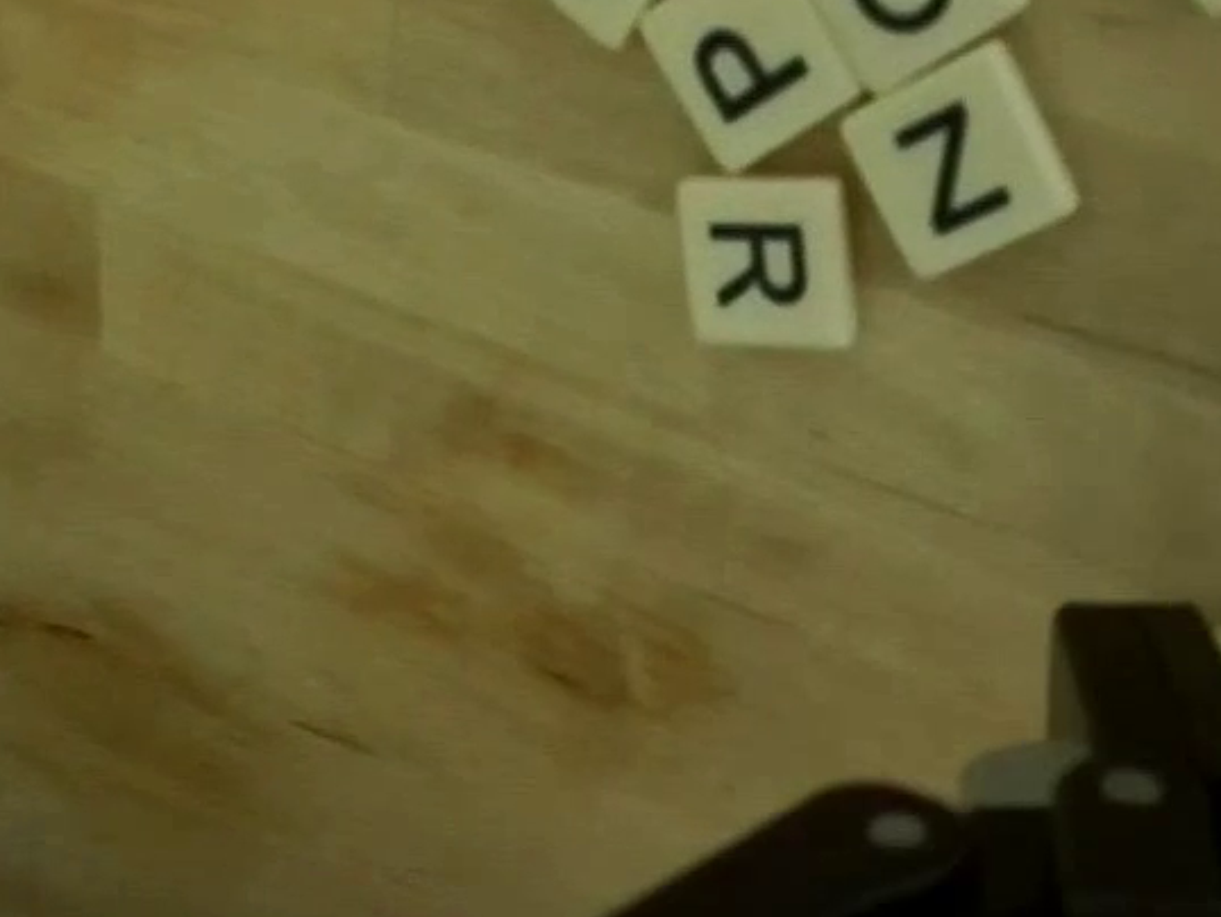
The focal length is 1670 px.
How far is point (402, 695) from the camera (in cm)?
23.6
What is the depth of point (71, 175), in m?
0.216
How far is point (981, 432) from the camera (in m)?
0.184
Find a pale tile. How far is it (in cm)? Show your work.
Location: (954, 146)
Edge pixels: (877, 205), (1046, 121)
Size in the image = sqrt((1046 - 877)^2 + (205 - 121)^2) = 189 px
True size: about 1.9 cm
Distance = focal length * true size / size in the image = 1670 * 1.9 / 189 = 16.8 cm
